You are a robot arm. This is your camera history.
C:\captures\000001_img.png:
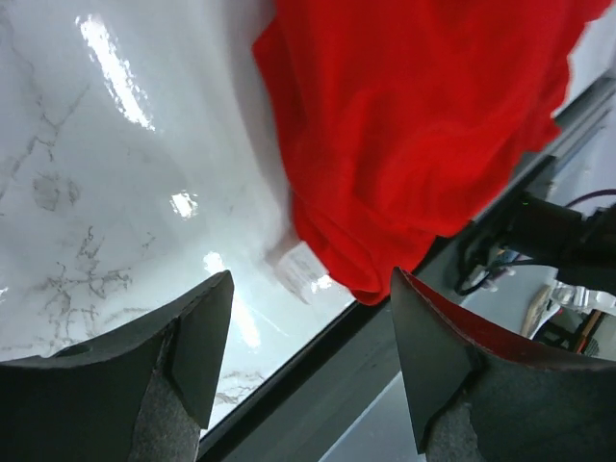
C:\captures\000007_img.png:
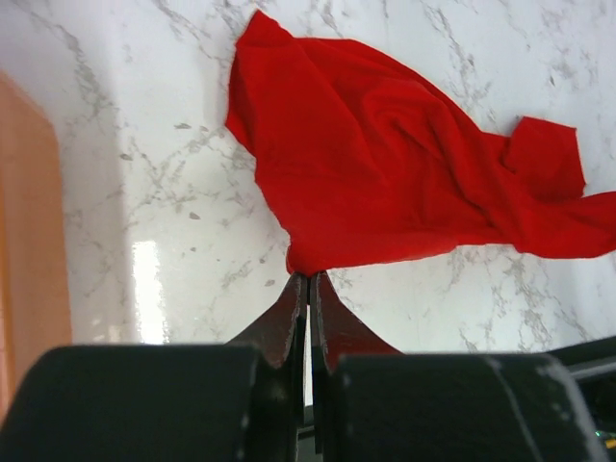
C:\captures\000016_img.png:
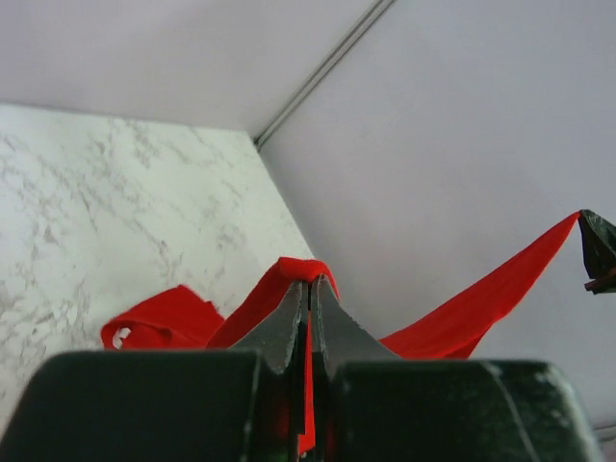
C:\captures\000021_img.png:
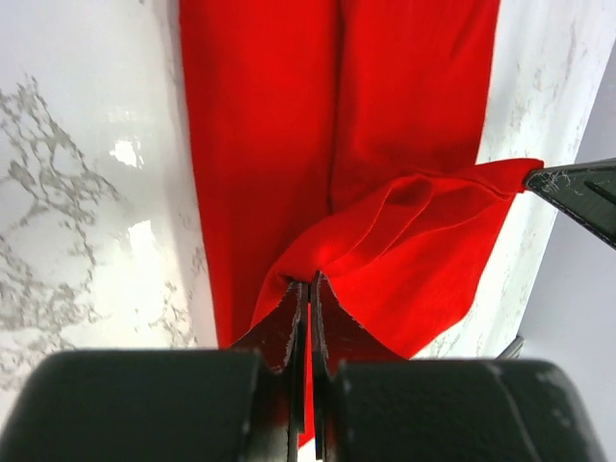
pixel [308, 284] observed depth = 13.0 cm
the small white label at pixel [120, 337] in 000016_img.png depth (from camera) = 58.5 cm
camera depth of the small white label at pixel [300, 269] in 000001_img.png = 20.6 cm
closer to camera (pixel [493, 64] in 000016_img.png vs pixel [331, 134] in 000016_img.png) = Pixel [493, 64] in 000016_img.png
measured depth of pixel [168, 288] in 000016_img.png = 68.9 cm
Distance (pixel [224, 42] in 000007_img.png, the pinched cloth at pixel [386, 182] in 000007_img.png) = 22.5 cm
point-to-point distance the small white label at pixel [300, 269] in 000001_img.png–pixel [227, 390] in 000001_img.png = 8.5 cm
